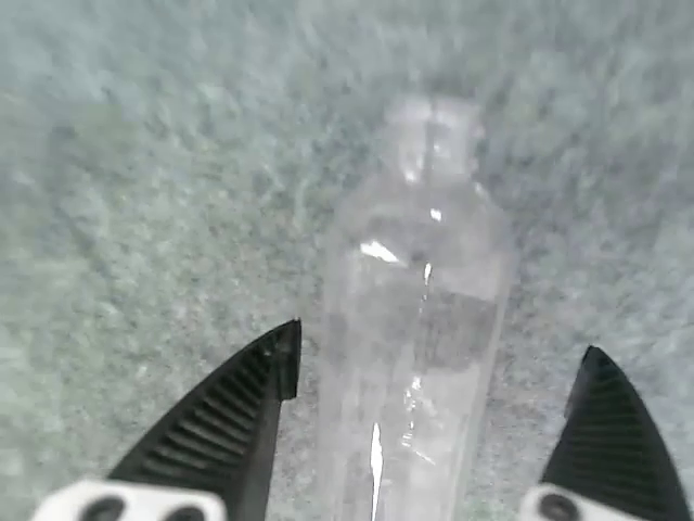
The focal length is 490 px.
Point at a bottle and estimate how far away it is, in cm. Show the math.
Pixel: (420, 252)
Opposite edges: (322, 304), (501, 319)
Apparent size = √((501 - 322)² + (319 - 304)²) = 180 px
Physical size ≈ 5.2 cm
Distance = focal length · physical size / apparent size = 490 · 5.2 / 180 = 14.2 cm
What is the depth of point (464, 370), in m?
0.150
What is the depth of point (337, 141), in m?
0.123
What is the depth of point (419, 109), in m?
0.119
